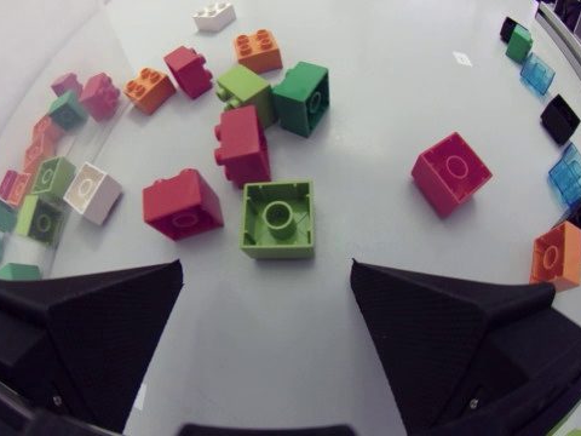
Q1. Does the spot at (143, 28) appear deeper in the image than the spot at (496, 234)?
a. No
b. Yes
A1. b

Q2. What depth would a depth sensor at the camera report for the spot at (287, 239)?
a. 3 centimetres
b. 6 centimetres
c. 13 centimetres
d. 1 centimetre
A2. c

Q3. The spot at (75, 64) to the spot at (499, 153), how far?
a. 19 centimetres
b. 30 centimetres
c. 48 centimetres
d. 76 centimetres
A3. b

Q4. How far off is the spot at (287, 239) from the spot at (292, 160)?
a. 5 centimetres
b. 3 centimetres
c. 1 centimetre
A4. a

Q5. How far does the spot at (262, 58) lie from the point of view of this shot?
a. 12 centimetres
b. 17 centimetres
c. 8 centimetres
A5. b

